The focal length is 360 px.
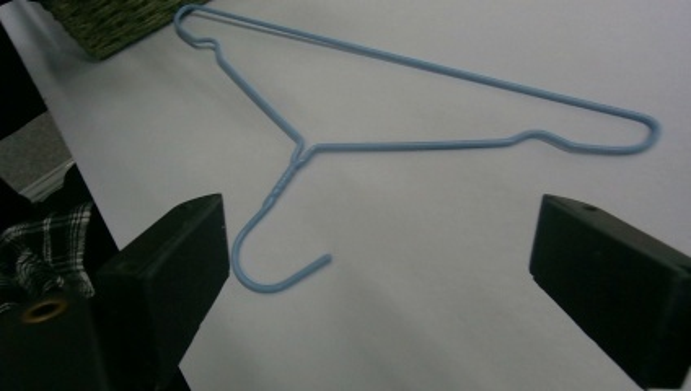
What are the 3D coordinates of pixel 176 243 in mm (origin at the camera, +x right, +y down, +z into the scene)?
(-33, 10, 70)

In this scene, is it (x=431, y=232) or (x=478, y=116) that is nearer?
(x=431, y=232)

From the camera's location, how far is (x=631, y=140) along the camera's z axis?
219mm

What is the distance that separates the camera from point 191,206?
0.287 ft

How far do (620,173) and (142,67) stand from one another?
0.38 m

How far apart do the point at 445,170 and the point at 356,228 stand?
0.07 meters

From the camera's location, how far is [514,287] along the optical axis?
186mm

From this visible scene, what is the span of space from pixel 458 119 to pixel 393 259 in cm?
11.0

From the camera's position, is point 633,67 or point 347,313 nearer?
point 347,313

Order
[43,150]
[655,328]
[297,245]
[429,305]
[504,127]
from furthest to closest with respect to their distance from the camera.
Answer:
[43,150] > [504,127] > [297,245] > [429,305] > [655,328]

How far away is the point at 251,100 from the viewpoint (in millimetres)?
279

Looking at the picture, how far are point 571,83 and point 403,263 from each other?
0.18 metres

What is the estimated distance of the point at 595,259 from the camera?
2.96 inches

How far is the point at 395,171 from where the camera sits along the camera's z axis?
0.756 ft

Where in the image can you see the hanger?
[391,137]

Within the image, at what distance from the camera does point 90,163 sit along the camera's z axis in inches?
10.62

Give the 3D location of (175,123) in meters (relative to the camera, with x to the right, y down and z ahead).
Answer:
(-0.134, -0.057, 0.279)

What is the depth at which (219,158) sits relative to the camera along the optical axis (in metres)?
0.26
